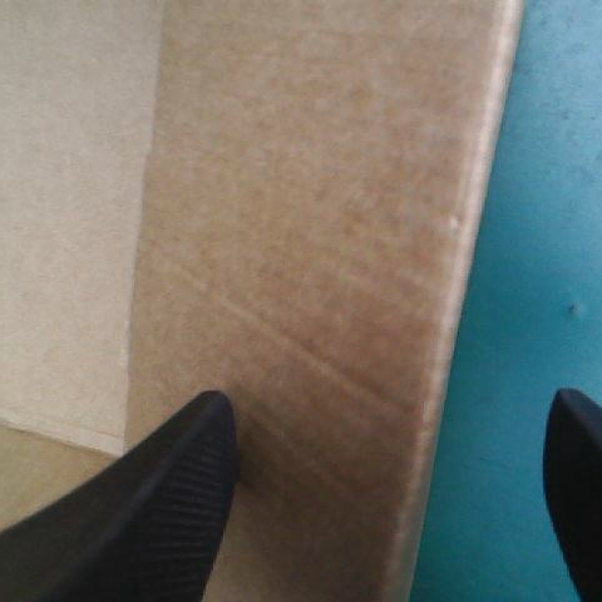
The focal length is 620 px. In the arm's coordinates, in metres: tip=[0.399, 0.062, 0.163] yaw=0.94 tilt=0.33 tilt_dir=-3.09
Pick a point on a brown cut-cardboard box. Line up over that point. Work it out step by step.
Brown cut-cardboard box: pixel (277, 325)
Spot straight below the gripper: (385, 434)
Gap right in the picture ≈ -0.023 m
Gap up in the picture ≈ 0.020 m
Picture right, in the arm's axes = (cos(yaw), sin(yaw)) = (cos(0.94), sin(0.94)) = (0.590, 0.808)
Picture up, in the arm's axes = (-sin(yaw), cos(yaw)) = (-0.808, 0.590)
Move = gap right × picture right + gap up × picture up = -0.023 × (0.590, 0.808) + 0.020 × (-0.808, 0.590) = (-0.030, -0.007) m
New position = tip + move = (0.399, 0.062) + (-0.030, -0.007) = (0.369, 0.055) m
Distance to move = √((-0.030)² + (-0.007)²) = 0.031 m
Lined up already (within 0.02 m)? 0.031 ≥ 0.02, so no
